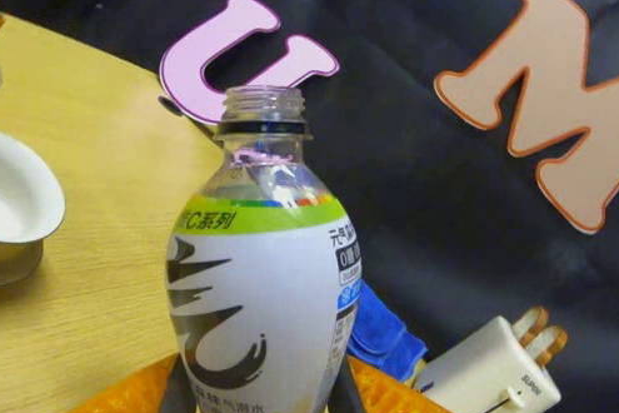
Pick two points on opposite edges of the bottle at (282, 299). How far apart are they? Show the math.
True size ≈ 4.9 cm
Edge pixels: (169, 299), (357, 299)
Apparent size = 357 - 169 = 188 px
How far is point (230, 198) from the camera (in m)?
0.10
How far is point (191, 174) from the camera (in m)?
0.55
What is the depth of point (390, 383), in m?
0.11
